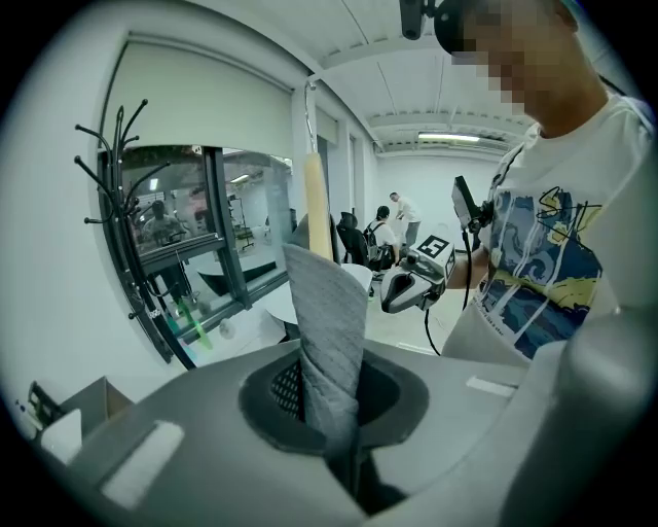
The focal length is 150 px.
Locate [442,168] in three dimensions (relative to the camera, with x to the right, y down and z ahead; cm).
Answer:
(280.0, -229.7, 297.7)

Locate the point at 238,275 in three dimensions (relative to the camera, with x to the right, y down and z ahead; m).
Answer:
(-0.752, 0.116, 1.172)

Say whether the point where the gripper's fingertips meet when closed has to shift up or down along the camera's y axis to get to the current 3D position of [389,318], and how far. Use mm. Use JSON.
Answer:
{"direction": "down", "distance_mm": 621}

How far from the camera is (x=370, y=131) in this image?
96.70 inches

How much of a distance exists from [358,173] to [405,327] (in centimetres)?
279.7

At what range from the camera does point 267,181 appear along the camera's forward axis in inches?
59.01

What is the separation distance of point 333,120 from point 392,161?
2.29m

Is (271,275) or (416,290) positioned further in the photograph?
(271,275)

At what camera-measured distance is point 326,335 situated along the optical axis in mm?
69

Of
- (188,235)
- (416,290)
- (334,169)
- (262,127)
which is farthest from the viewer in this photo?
(334,169)

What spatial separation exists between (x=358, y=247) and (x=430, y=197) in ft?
9.77

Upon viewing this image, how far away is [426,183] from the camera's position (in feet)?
10.73

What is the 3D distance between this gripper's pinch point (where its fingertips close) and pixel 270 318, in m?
1.28

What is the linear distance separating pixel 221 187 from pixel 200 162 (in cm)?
25.7

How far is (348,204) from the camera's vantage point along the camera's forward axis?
7.732ft

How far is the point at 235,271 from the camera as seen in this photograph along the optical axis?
115.0cm

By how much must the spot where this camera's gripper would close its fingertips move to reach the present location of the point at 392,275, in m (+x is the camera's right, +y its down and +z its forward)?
(0.131, -0.023, 0.215)

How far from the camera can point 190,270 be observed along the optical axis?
1.27 meters

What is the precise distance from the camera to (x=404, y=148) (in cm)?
332.5

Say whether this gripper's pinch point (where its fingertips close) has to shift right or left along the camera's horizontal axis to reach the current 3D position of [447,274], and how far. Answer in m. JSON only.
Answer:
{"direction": "right", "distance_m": 0.237}

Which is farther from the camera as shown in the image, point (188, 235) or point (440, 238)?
point (188, 235)

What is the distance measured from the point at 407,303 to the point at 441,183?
171.75 inches

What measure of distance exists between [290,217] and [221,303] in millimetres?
1259

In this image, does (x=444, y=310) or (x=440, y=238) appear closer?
(x=440, y=238)

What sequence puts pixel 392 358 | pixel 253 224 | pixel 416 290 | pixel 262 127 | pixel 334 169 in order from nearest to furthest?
pixel 392 358 → pixel 416 290 → pixel 262 127 → pixel 253 224 → pixel 334 169

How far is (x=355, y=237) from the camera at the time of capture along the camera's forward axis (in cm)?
181.1

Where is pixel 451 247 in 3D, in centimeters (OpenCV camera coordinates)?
(24.9, -2.8, 26.6)
